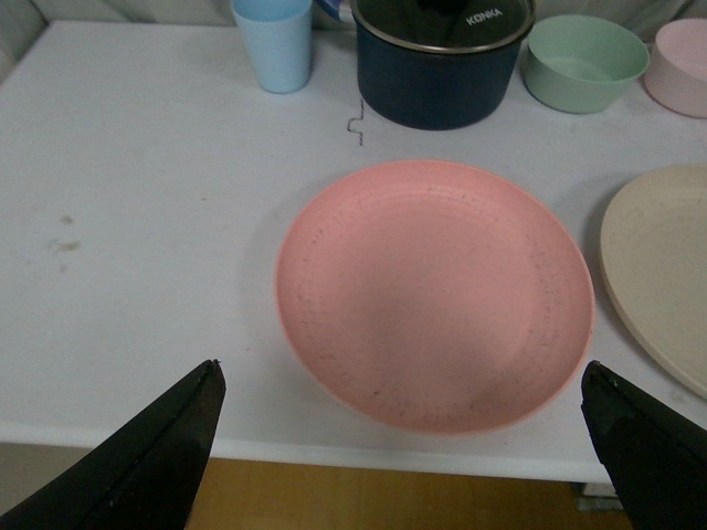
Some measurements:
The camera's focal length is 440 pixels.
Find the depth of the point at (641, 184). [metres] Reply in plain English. About 0.368 metres.
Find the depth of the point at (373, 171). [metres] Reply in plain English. About 0.369 metres.
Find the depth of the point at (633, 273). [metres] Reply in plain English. About 0.341 metres.
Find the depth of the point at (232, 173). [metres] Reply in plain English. About 0.415 metres.
